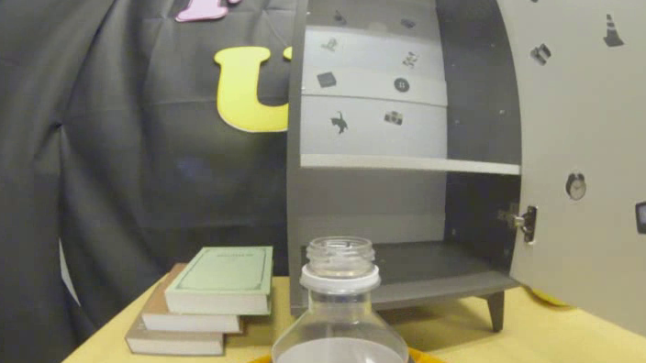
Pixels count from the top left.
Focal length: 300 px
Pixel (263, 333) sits 46.0 centimeters from the camera.
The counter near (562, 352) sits 28.5 centimeters from the camera.
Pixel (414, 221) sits 63.5 centimeters from the camera.
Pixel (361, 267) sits 11.0 centimeters from the camera.
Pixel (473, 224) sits 53.7 centimeters from the camera.
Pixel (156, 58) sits 76.6 centimeters from the camera.
